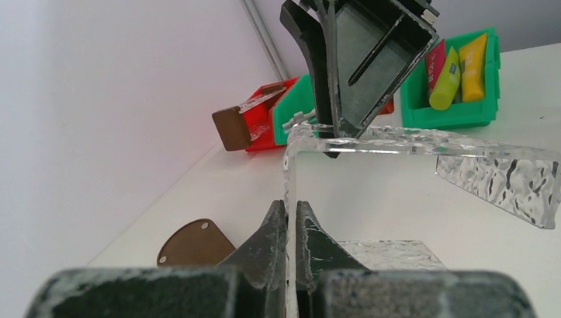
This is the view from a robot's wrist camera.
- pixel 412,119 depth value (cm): 48
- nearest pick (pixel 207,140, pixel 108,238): pixel 108,238
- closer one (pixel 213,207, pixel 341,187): pixel 341,187
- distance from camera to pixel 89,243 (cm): 65
